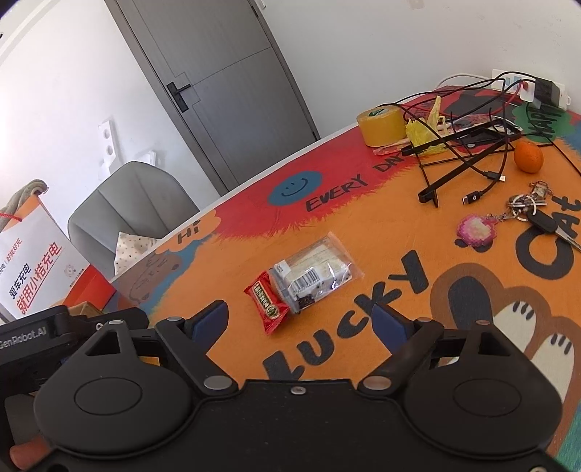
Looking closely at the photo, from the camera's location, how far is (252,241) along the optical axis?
14.65 inches

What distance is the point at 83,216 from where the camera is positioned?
2.433ft

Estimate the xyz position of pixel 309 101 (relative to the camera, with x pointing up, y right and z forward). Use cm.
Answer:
(95.7, 8.0, 171.7)

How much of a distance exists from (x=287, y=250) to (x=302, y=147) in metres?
1.796

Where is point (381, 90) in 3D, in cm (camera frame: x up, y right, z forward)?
(59.7, 33.2, 93.7)

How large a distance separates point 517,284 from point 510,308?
0.080 ft

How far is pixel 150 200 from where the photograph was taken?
2.864 feet

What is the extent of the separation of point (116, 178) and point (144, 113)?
941 millimetres

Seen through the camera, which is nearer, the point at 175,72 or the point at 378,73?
the point at 378,73

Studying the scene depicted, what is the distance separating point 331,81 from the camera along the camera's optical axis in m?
1.256

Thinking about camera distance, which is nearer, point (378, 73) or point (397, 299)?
point (397, 299)

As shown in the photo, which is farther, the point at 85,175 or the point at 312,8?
the point at 85,175

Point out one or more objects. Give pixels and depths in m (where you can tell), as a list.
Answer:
- clear-wrapped snack pack (314,274)
- red snack packet (269,303): 0.249 m
- orange mat (399,225): 0.277 m

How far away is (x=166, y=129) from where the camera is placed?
156.1cm

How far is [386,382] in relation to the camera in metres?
0.057

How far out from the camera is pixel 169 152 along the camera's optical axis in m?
1.644

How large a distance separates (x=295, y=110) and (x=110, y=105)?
1.324m

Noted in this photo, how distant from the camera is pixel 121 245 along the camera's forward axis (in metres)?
0.774
